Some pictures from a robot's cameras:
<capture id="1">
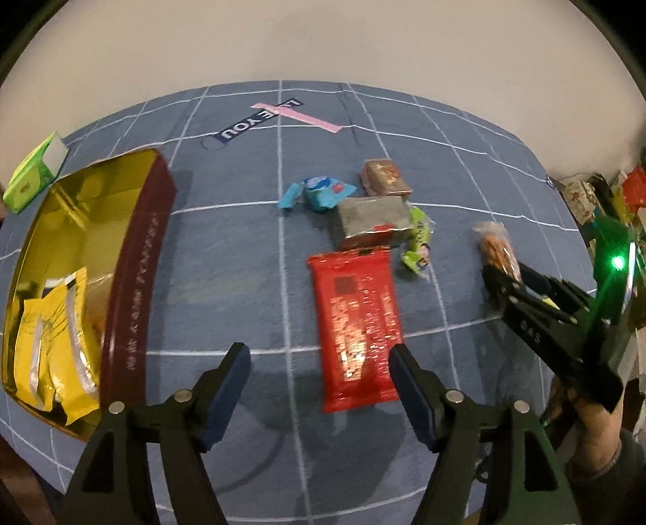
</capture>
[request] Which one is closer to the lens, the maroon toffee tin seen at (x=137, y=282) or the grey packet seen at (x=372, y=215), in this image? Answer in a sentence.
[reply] When the maroon toffee tin seen at (x=137, y=282) and the grey packet seen at (x=372, y=215) are compared by distance to the camera, the closer is the maroon toffee tin.
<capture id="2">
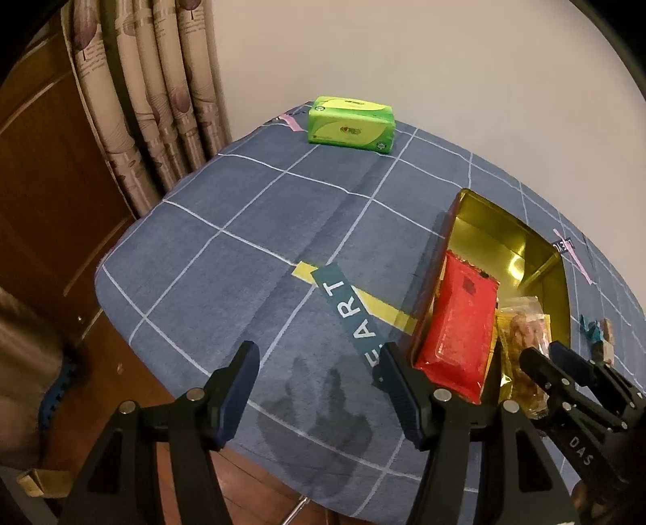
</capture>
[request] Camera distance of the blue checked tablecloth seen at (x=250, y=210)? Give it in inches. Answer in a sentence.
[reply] The estimated depth of the blue checked tablecloth seen at (x=250, y=210) from the camera is 10.7 inches.
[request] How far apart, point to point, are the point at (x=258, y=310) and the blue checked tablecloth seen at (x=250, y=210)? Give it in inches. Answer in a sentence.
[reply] The vector from the point at (x=258, y=310) to the blue checked tablecloth seen at (x=250, y=210) has a length of 5.0 inches.
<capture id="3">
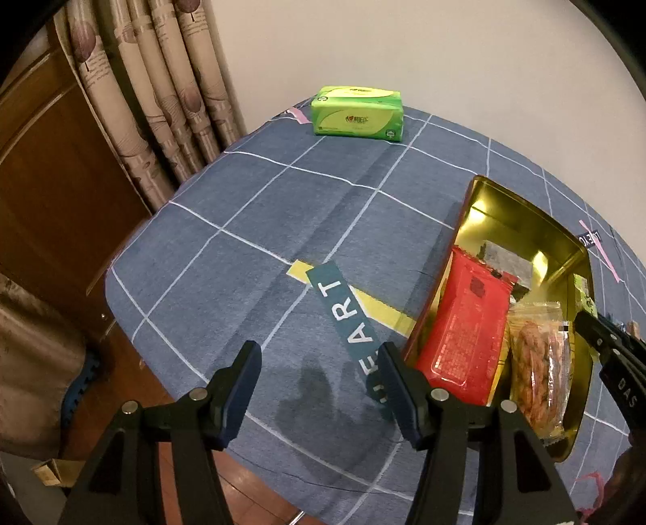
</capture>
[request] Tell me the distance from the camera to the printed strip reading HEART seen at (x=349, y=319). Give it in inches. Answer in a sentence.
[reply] From the viewpoint of this photo, the printed strip reading HEART seen at (x=349, y=319) is 7.6 inches away.
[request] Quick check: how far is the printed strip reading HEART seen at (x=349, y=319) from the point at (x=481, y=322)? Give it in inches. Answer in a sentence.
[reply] distance from the printed strip reading HEART seen at (x=349, y=319) to the point at (x=481, y=322) is roughly 3.9 inches
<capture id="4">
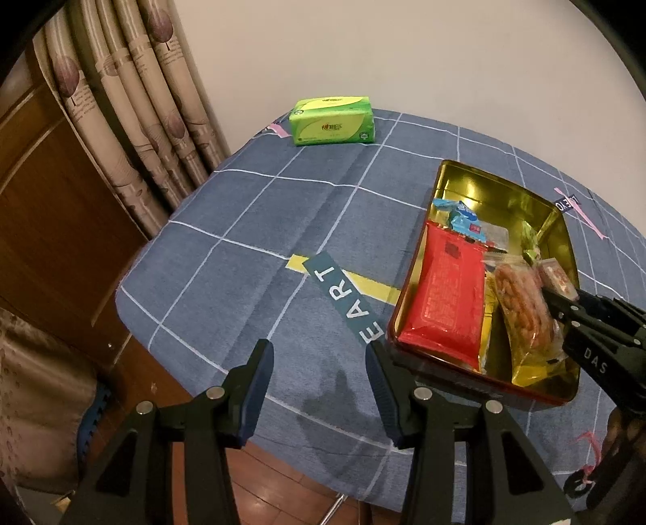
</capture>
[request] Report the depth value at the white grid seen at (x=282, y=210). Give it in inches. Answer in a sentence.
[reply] The picture puts the white grid seen at (x=282, y=210) at a depth of 11.4 inches.
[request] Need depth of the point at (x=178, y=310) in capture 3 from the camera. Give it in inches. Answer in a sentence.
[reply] The picture puts the point at (x=178, y=310) in capture 3 at a depth of 8.1 inches.
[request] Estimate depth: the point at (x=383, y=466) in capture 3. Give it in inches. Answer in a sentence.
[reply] From where the picture was taken, the point at (x=383, y=466) in capture 3 is about 5.3 inches away.
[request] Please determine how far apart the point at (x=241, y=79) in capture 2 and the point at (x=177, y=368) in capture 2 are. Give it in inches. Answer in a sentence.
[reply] The vector from the point at (x=241, y=79) in capture 2 to the point at (x=177, y=368) in capture 2 has a length of 29.2 inches.
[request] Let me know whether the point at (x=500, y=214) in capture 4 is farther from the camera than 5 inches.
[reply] Yes
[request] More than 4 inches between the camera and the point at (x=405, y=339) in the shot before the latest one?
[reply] Yes
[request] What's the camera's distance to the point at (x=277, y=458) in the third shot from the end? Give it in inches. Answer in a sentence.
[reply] In camera coordinates, the point at (x=277, y=458) in the third shot from the end has a depth of 5.7 inches.
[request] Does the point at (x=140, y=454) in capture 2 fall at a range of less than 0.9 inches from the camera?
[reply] No
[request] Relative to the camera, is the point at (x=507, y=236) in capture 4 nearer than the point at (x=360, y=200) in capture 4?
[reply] Yes
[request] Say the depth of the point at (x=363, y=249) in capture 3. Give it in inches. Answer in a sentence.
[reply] The camera sees the point at (x=363, y=249) in capture 3 at a depth of 8.8 inches.
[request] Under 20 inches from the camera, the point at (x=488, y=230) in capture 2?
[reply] Yes
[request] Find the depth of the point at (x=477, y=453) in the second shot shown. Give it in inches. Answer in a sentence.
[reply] The distance between the lens and the point at (x=477, y=453) in the second shot shown is 5.5 inches.
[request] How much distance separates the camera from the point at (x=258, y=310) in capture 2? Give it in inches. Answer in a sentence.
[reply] Measured from the camera, the point at (x=258, y=310) in capture 2 is 8.2 inches away.
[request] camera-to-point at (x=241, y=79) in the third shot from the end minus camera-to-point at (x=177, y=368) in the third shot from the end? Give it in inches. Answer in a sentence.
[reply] How much farther the point at (x=241, y=79) in the third shot from the end is than the point at (x=177, y=368) in the third shot from the end from the camera: 13.5 inches.
